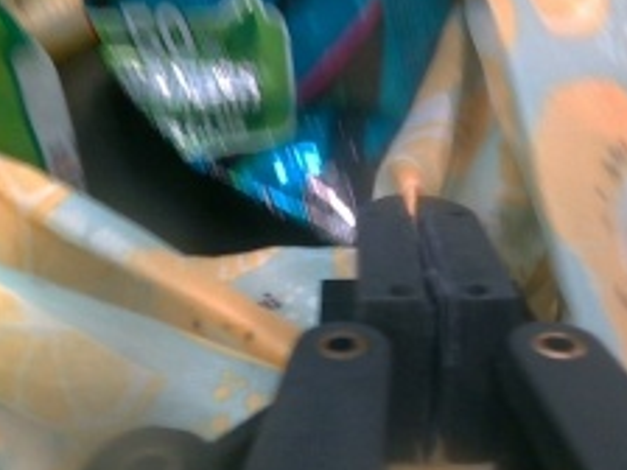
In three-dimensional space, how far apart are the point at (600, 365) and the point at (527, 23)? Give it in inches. 2.9
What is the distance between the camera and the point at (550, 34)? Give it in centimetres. 11.3
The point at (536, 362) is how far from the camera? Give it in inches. 2.6
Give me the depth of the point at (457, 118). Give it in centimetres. 13.3
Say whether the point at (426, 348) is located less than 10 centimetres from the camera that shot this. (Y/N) Y
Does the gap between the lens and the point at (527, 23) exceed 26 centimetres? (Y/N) N
